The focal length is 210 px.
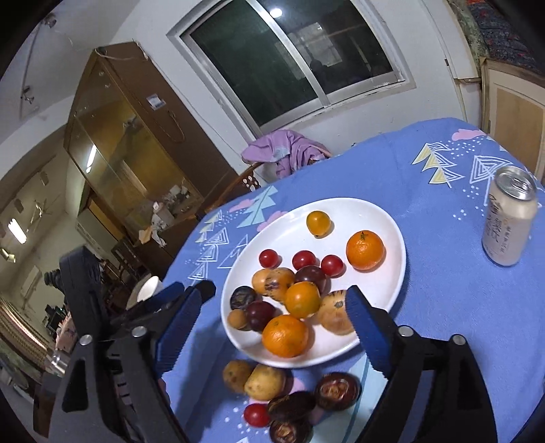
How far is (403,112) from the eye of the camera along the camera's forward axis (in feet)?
3.022

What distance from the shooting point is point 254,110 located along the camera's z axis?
1329mm

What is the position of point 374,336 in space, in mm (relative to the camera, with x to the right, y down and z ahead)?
(41, 42, 71)

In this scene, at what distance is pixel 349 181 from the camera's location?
0.387m

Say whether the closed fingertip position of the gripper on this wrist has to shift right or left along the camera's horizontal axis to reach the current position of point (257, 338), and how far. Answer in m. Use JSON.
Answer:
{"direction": "left", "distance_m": 0.022}

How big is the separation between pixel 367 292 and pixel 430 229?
4.82 inches

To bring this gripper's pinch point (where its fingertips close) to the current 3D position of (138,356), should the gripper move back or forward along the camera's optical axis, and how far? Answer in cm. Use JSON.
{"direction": "back", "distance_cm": 7.7}

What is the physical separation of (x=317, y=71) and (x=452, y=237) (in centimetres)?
129.6

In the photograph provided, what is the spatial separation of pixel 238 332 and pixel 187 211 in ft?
3.827

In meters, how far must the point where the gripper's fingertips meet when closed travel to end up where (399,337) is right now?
0.082

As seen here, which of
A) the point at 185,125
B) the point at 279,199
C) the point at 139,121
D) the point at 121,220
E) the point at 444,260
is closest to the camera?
the point at 444,260

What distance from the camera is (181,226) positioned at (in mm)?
1229

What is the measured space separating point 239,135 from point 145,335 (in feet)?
4.821

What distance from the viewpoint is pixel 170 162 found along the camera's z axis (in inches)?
43.98

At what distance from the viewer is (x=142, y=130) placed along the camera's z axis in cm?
97.3

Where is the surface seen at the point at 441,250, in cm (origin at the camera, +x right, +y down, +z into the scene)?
(20.0, 2.2, 19.1)

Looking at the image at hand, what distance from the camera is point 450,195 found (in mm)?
225

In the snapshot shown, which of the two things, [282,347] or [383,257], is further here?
[383,257]

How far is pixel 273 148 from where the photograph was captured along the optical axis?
1.054 m

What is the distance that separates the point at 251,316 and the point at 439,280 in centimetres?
22.1

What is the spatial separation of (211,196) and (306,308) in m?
1.196

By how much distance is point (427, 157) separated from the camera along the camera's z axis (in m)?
0.292

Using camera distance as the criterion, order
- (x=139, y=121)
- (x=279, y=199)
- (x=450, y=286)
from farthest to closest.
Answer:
(x=139, y=121) → (x=279, y=199) → (x=450, y=286)

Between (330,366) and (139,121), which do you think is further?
(139,121)

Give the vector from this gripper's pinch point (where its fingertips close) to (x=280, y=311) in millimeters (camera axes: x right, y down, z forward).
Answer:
(7, 67, 132)

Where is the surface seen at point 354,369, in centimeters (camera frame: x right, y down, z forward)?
(8.0, 13.5, 16.4)
